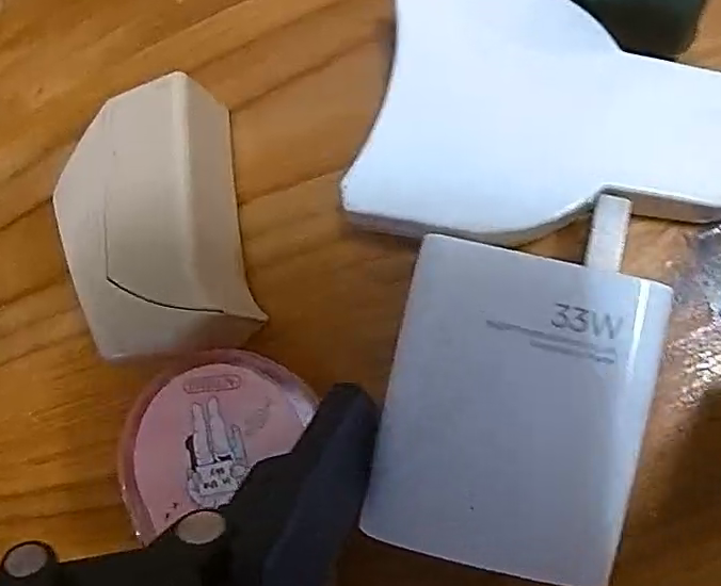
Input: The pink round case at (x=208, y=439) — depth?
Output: 4.9 inches.
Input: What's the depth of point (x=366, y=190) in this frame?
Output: 4.7 inches.
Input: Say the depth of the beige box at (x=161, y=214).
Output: 5.1 inches.
